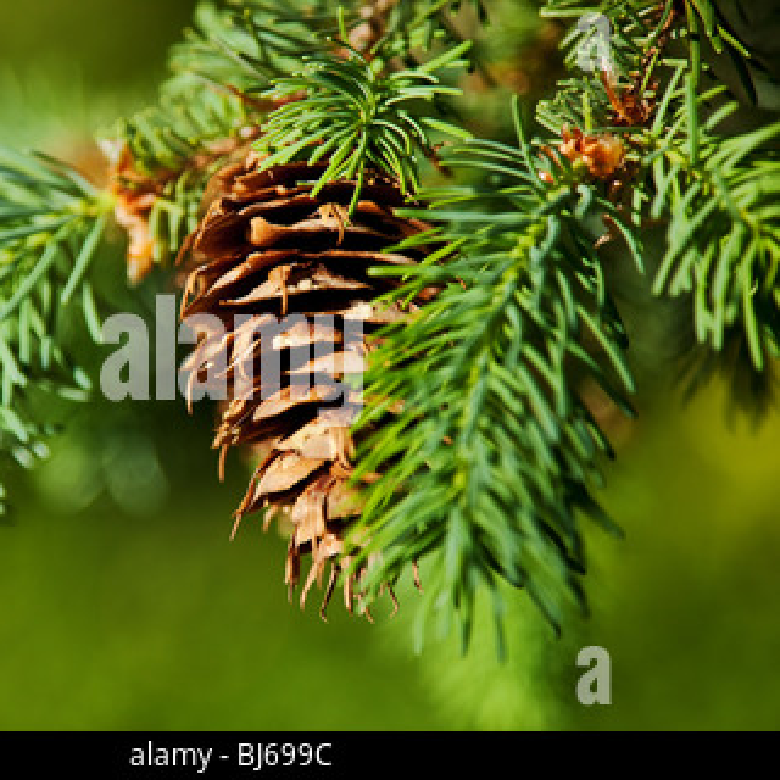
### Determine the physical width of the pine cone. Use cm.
Approximately 4.1 cm

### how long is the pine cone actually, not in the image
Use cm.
Approximately 7.0 cm

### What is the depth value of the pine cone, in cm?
Approximately 21.7 cm

